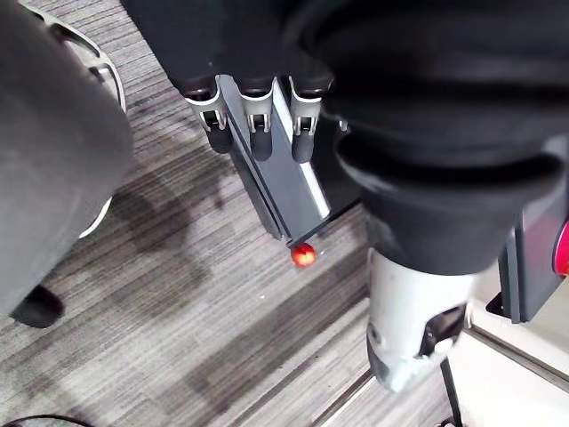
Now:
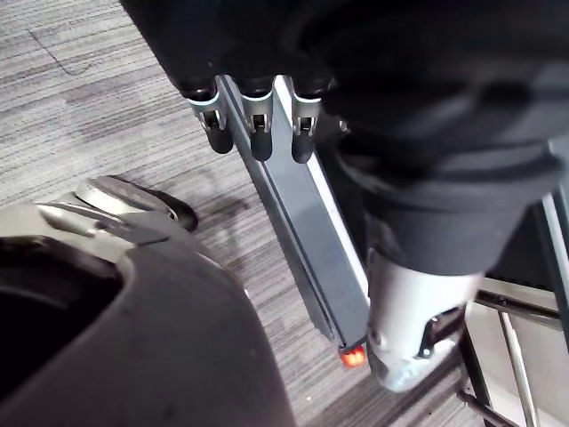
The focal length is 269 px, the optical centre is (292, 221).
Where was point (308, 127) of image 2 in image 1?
on the gripper
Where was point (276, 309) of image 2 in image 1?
[225, 214]
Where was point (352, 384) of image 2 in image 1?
[304, 284]
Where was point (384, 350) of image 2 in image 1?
on the gripper
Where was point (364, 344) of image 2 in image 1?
[315, 247]
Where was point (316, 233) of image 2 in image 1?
hidden
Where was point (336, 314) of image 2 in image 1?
[281, 210]
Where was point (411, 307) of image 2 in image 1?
on the gripper
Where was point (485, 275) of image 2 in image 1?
hidden
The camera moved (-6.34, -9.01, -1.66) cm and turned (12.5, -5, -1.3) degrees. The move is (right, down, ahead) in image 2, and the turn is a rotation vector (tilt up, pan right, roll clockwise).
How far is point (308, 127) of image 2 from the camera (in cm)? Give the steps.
Match in image 1: it moves with the camera, so can't triangulate
Depth: about 15.7 cm
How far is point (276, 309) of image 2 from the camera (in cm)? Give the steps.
Match in image 1: (225, 214)
Lens distortion: small
Without the rotation = (225, 214) rotated by (-12.5, 5, 1.3) degrees = (248, 272)
Disparity in y = 272 - 309 = -37 px
Pixels from centre = 272 - 221 = 51 px
Depth = (focal length * move down - pixels from centre * move ahead) / disparity = (269 * (-9.01) - 51 * (-1.66)) / (-37) = (-2423.69 - (-84.66)) / (-37) = -2339.03 / (-37) = 63.2 cm
